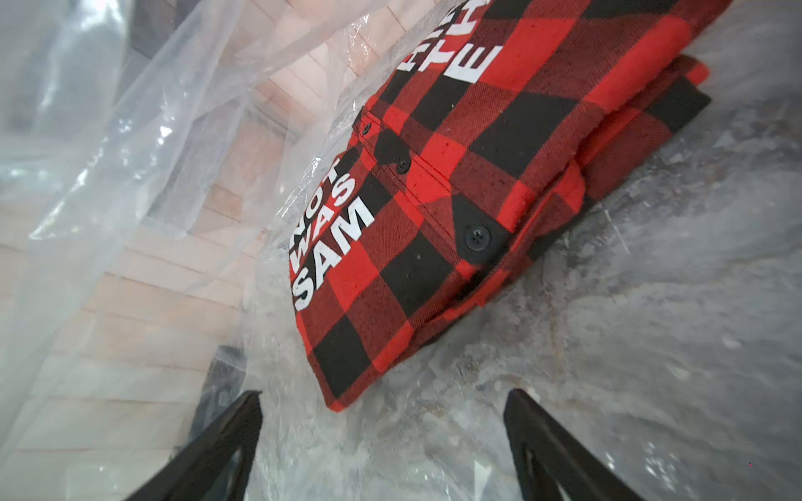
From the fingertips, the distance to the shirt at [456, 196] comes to 10.6 cm.
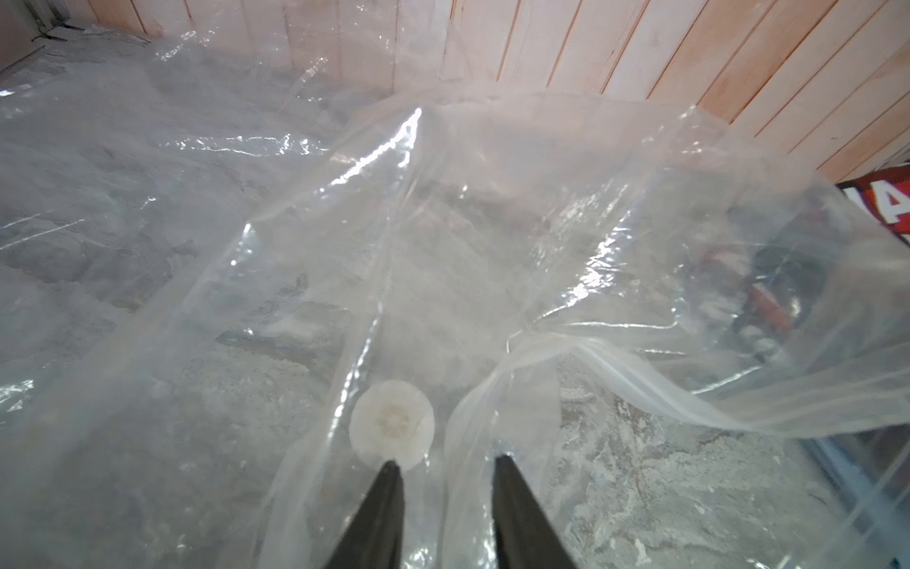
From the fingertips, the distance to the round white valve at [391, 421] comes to 12.6 cm.
